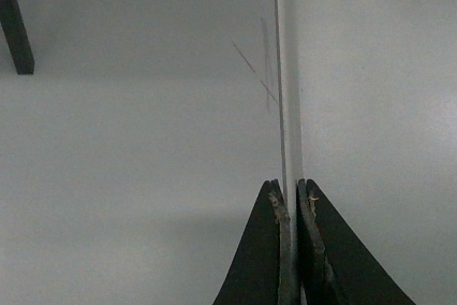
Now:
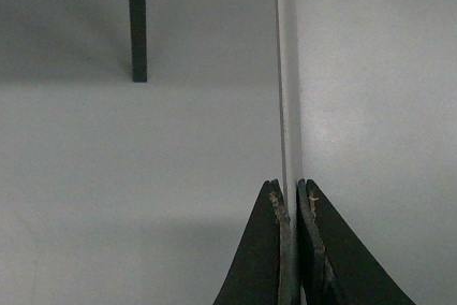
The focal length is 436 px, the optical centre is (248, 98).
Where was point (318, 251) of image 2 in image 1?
on the gripper
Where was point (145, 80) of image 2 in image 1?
[31, 72]
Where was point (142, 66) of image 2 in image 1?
[23, 57]
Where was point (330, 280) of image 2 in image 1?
on the gripper
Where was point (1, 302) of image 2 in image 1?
out of view
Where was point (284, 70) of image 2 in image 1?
moved
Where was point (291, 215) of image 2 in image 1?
on the gripper
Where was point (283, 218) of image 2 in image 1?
on the gripper
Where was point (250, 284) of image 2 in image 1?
on the gripper
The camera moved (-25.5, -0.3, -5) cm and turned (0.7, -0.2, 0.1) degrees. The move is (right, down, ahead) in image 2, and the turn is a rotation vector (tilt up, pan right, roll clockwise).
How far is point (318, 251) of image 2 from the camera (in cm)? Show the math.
Same point in image 1: it moves with the camera, so can't triangulate
Estimated depth ≈ 7.6 cm
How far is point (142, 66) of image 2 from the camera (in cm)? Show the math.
Same point in image 1: (23, 57)
Lens distortion: small
With the camera's turn undone = (23, 57) rotated by (-0.7, 0.2, -0.1) degrees = (25, 63)
Shift in x = 25 - 142 = -117 px
Pixels from centre = 25 - 248 = -223 px
Depth = (focal length * move right - pixels from centre * move ahead) / shift = (436 * (-25.5) - (-223) * (-5)) / (-117) = (-11118 - 1115) / (-117) = -12233 / (-117) = 104.6 cm
